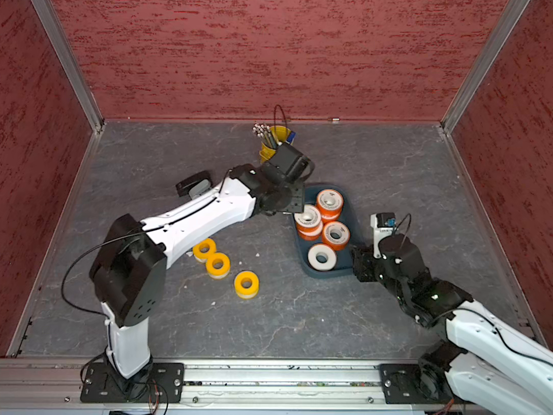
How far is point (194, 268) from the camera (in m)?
0.912
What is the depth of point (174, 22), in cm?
98.4
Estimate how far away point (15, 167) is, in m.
0.859
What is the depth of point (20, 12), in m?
0.877
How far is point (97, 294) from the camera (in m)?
0.523
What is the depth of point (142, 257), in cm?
46.1
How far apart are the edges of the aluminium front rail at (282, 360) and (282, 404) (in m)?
0.080
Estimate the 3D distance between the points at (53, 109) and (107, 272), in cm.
70.0
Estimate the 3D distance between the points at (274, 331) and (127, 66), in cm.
83.7
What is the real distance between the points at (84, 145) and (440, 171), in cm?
113.3
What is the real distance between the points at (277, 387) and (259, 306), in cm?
16.3
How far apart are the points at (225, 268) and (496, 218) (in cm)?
77.1
